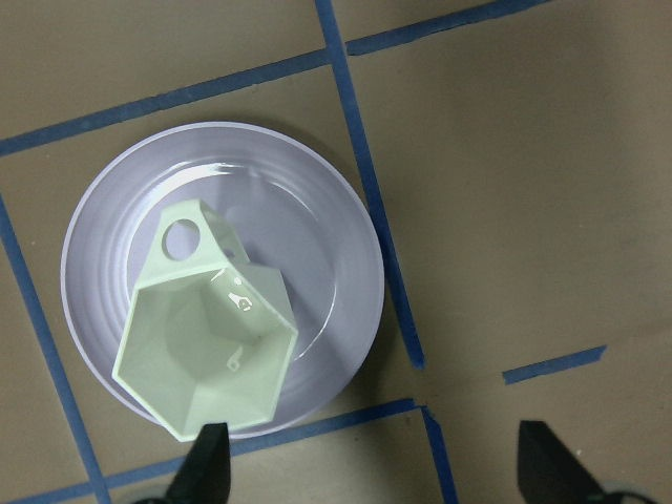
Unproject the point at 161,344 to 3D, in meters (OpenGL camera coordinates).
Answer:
(-0.101, -0.053, -0.274)

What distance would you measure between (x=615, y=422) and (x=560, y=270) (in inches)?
5.32

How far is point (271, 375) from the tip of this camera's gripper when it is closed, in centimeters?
12.9

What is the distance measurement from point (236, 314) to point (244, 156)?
11.3 cm

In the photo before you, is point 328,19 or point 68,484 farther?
point 68,484

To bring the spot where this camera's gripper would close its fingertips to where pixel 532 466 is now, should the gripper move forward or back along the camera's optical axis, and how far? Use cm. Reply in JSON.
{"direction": "back", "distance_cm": 2.5}

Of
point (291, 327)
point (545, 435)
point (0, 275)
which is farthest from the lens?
point (0, 275)

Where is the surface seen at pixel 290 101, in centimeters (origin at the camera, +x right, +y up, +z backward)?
(-3.6, 10.6, -34.5)

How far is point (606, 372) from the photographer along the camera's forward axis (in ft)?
1.25

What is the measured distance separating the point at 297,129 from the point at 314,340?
15.6 centimetres

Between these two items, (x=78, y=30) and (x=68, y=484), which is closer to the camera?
(x=78, y=30)

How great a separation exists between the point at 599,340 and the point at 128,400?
0.36 meters

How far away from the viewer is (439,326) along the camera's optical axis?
0.37 m

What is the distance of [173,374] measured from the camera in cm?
27.6

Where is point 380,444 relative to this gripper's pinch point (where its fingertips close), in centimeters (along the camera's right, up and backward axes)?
(2.0, -9.5, -22.6)

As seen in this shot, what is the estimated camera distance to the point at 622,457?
1.283 ft

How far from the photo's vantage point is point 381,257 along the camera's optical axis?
1.132 ft

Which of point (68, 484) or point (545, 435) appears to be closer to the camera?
point (545, 435)

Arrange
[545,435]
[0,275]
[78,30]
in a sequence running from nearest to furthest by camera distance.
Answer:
[545,435] → [78,30] → [0,275]

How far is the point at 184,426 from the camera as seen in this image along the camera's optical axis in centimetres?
26.0

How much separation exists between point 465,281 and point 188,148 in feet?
0.74

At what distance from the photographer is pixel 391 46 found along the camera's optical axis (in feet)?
1.12

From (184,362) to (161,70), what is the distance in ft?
0.66

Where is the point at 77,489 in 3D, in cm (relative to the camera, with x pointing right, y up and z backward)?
(-21.1, -19.1, -38.6)

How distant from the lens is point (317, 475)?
0.39 metres

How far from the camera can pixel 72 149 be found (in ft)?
1.14

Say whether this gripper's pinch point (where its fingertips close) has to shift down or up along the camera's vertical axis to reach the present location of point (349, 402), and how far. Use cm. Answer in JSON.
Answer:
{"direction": "down", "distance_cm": 6.0}
